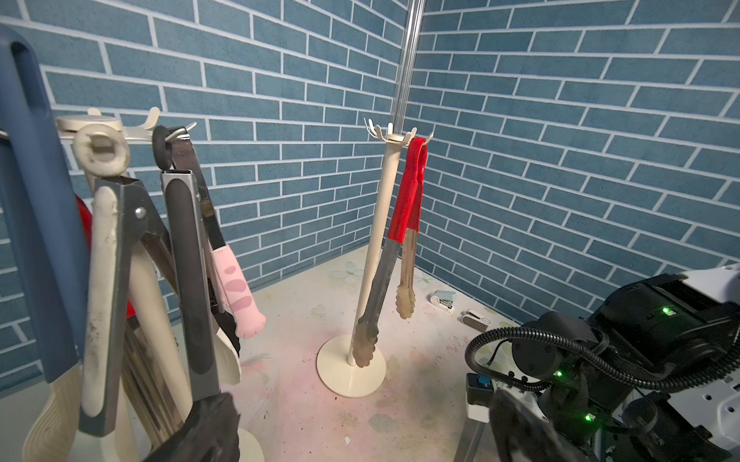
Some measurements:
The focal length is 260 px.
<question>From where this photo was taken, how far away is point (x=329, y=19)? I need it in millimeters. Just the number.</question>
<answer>568</answer>
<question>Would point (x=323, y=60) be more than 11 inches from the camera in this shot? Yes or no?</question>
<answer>Yes.</answer>
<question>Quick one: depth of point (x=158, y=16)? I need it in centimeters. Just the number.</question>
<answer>38</answer>
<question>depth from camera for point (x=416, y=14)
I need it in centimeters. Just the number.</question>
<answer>73</answer>
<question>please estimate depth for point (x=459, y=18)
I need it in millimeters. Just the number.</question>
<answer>681</answer>
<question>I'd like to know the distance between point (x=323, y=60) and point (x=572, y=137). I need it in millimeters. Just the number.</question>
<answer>596</answer>
